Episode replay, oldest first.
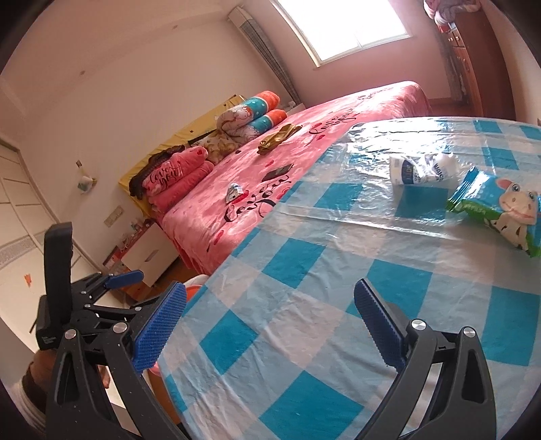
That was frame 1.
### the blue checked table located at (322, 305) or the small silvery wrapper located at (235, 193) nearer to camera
the blue checked table

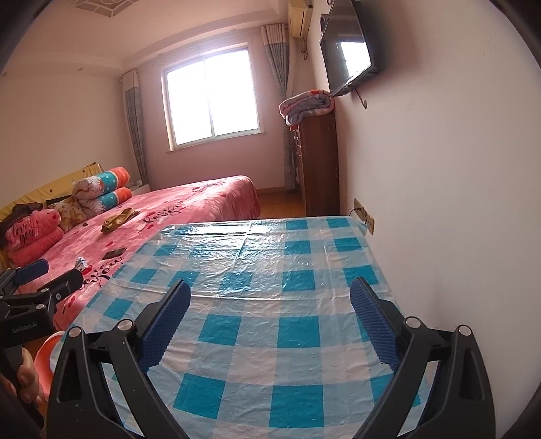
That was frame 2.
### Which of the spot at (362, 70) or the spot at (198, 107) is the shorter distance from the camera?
the spot at (362, 70)

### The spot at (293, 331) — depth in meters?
about 0.256 metres

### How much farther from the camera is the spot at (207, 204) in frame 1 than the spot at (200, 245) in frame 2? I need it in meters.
0.554 metres

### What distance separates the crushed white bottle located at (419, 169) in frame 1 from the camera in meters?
about 0.185 metres

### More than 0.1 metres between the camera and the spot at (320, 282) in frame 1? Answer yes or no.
yes

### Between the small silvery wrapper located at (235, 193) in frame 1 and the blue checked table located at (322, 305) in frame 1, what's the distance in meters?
about 0.753 metres

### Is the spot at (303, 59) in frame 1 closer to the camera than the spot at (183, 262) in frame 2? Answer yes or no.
no

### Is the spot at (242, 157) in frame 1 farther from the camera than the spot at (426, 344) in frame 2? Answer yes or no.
yes

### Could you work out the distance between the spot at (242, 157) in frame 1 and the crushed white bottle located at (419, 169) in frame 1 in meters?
about 1.406 metres

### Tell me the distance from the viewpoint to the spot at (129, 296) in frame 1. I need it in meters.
about 1.729 metres

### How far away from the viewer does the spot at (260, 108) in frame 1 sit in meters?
about 1.936 metres

